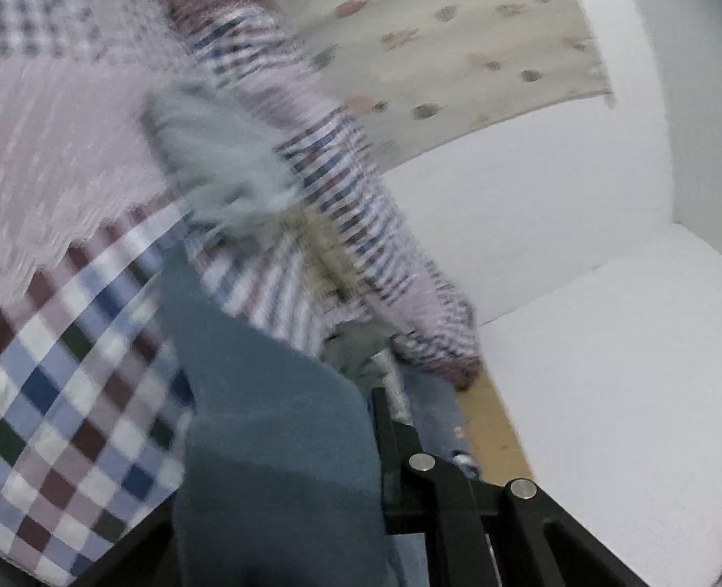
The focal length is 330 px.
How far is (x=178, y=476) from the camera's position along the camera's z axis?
0.668ft

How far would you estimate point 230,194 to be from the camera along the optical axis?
394 millimetres

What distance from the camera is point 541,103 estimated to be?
1.247 metres

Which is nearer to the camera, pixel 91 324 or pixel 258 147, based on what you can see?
pixel 91 324

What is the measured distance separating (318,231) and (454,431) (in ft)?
2.981

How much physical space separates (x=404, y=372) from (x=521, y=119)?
1.329 metres

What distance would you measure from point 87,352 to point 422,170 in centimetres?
146.1

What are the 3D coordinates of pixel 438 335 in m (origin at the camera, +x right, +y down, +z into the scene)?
(0.310, 0.164, 1.282)

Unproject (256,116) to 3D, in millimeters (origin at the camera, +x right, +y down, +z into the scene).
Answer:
(-275, -475, 755)

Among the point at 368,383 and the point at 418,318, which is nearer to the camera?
the point at 368,383

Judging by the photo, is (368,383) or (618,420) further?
(618,420)

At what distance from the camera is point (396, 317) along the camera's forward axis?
47.04 inches

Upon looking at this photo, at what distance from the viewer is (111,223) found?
22.9cm

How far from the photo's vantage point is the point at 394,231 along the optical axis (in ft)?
3.670

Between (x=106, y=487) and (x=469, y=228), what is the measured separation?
167.6 cm

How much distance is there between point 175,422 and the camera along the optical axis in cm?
22.6

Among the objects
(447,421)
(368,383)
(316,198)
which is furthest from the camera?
(447,421)

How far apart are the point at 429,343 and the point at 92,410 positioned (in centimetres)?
122.1

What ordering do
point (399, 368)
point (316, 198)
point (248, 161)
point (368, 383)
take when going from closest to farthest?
point (248, 161), point (368, 383), point (316, 198), point (399, 368)

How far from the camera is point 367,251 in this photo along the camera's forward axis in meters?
1.049

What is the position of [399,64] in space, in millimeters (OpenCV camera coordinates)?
(166, -979, 1148)

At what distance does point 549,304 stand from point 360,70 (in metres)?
1.645

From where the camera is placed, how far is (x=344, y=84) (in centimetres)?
118.2
